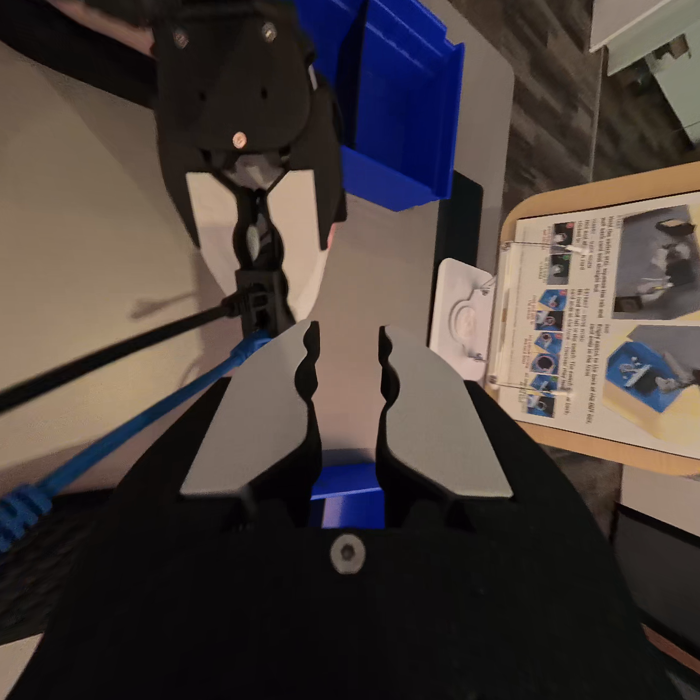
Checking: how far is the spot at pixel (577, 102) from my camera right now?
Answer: 2.209 m
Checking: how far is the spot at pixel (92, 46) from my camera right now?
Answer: 0.270 m
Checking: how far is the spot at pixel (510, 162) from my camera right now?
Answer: 1.818 m
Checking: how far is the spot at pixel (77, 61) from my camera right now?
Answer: 0.271 m
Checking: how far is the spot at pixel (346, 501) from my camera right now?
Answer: 0.468 m
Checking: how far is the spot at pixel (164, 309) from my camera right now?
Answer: 0.330 m
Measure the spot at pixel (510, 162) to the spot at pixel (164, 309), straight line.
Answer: 2.215 m
